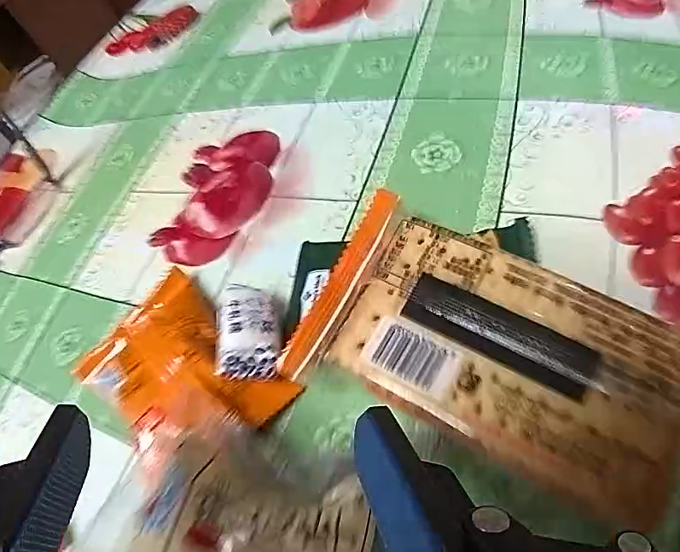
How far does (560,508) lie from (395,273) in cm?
8.8

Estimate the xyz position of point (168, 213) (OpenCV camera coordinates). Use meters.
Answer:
(-0.089, -0.033, 0.262)

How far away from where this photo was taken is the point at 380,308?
156 millimetres

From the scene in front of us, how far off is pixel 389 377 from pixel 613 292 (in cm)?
8.7

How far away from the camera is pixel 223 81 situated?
323mm

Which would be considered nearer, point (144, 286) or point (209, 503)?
point (209, 503)

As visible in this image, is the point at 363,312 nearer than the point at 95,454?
Yes

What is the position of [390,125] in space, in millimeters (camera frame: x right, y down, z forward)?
(26, -71, 246)

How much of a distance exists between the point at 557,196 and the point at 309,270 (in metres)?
0.104

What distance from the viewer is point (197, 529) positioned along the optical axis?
0.392ft

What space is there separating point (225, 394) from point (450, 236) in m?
0.090

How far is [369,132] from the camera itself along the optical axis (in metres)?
0.248

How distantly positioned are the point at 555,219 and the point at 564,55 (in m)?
0.109

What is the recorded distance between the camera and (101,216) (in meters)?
0.282

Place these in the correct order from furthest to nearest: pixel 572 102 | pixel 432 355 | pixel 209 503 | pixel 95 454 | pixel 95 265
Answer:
pixel 95 265, pixel 572 102, pixel 95 454, pixel 432 355, pixel 209 503

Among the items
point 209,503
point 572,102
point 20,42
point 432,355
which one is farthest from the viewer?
point 20,42

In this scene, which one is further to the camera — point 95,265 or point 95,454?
point 95,265

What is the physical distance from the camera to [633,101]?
207mm

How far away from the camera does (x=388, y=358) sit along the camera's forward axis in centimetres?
14.8

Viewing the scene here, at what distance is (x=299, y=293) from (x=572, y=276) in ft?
0.339

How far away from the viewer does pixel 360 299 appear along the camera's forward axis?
0.522ft

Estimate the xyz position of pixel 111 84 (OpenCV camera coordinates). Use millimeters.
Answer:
(-184, -163, 387)

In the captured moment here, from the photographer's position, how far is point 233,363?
0.174m
